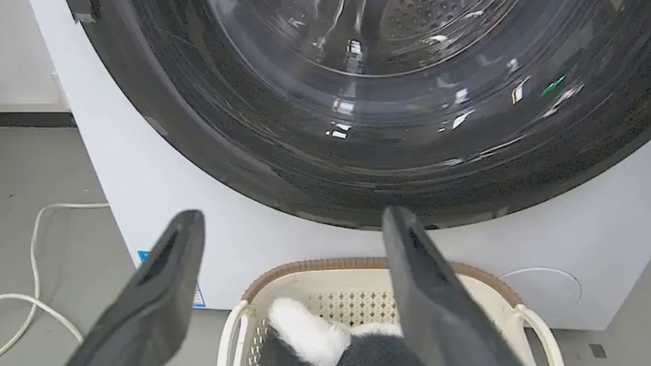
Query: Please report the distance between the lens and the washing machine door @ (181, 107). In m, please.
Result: 0.38 m
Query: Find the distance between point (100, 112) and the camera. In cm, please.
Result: 43 cm
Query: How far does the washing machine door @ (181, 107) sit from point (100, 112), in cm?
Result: 11 cm
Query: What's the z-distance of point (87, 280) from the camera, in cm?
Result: 70 cm
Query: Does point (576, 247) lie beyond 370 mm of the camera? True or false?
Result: true
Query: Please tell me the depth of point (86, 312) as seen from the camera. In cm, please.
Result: 65 cm
